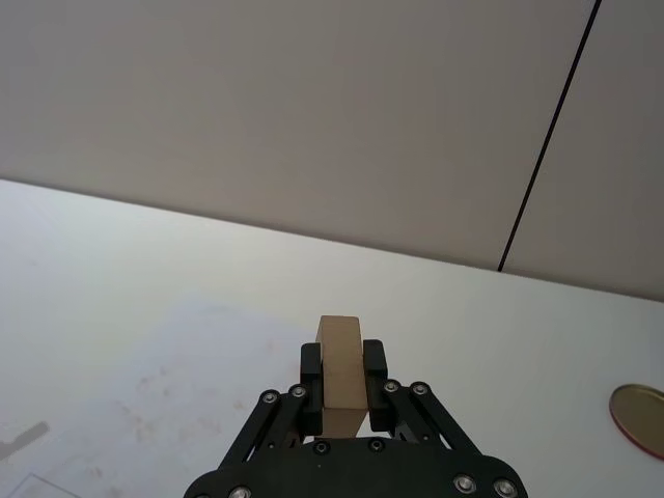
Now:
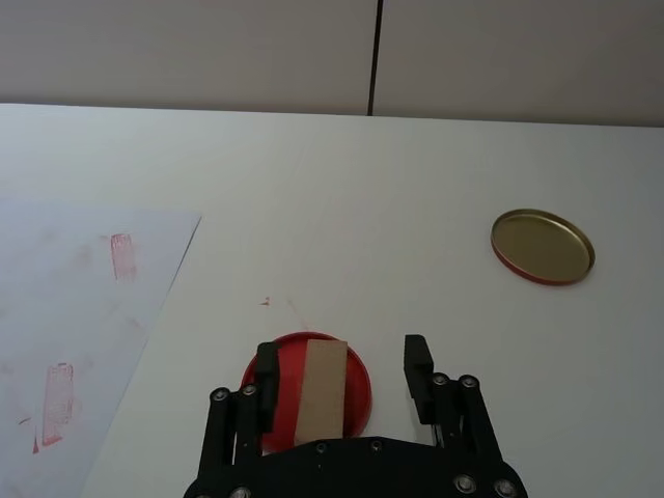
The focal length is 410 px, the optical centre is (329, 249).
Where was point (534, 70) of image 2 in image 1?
[652, 259]
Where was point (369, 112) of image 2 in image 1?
[500, 267]
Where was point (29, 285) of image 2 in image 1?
[253, 374]
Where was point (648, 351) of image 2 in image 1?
out of view
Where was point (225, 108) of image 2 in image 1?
[383, 246]
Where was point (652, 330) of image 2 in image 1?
out of view
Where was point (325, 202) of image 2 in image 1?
[466, 346]
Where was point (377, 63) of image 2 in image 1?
[514, 235]
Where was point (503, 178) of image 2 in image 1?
[619, 350]
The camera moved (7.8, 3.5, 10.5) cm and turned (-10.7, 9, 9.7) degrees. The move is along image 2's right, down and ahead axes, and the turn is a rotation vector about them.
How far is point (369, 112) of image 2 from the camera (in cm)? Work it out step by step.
In image 1: (500, 267)
Lens distortion: small
Corrected for the turn = (500, 267) rotated by (10.7, -9, -9.7) degrees = (425, 168)
Disparity in x = 425 − 369 = 56 px
Pixels from centre = 425 − 329 = 96 px
Depth = (focal length × move right − pixels from centre × move ahead) / disparity = (410 × 7.8 − 96 × 10.5) / 56 = (3198 − 1008) / 56 = 2190 / 56 = 39.1 cm
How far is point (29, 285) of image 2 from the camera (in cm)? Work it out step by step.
In image 1: (253, 374)
Lens distortion: small
Corrected for the turn = (253, 374) rotated by (10.7, -9, -9.7) degrees = (205, 313)
Disparity in x = 205 − 29 = 176 px
Pixels from centre = 205 − 329 = -124 px
Depth = (focal length × move right − pixels from centre × move ahead) / disparity = (410 × 7.8 − (-124) × 10.5) / 176 = (3198 − (-1302)) / 176 = 4500 / 176 = 25.6 cm
